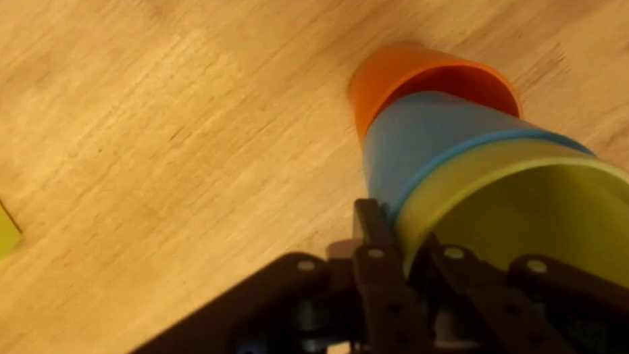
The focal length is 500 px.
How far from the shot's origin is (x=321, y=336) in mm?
124

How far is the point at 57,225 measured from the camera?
0.320 metres

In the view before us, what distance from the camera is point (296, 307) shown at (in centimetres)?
11.3

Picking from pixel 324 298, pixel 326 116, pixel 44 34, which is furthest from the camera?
pixel 326 116

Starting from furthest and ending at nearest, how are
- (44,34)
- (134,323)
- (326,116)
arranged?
(134,323)
(326,116)
(44,34)

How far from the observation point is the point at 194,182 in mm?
320

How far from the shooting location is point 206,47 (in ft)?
0.923

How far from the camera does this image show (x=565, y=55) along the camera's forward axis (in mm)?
318

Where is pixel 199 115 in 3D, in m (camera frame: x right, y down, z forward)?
(-0.070, -0.037, 0.300)

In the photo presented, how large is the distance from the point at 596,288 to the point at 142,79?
0.250 m

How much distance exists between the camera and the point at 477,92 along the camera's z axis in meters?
0.248

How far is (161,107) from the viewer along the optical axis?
294mm

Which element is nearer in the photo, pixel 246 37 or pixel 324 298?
pixel 324 298

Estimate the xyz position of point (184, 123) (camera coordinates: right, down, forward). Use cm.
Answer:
(-8.0, -3.3, 30.0)

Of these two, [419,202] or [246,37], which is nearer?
[419,202]

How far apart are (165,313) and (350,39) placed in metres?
0.238

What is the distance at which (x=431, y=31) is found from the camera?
29.7 centimetres

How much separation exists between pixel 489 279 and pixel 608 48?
267 millimetres

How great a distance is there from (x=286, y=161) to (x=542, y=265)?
0.215m

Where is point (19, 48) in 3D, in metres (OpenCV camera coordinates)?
(-0.162, -0.071, 0.266)

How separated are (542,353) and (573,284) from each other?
0.037 m

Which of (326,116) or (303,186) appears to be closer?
(326,116)

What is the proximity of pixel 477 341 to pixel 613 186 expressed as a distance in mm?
92
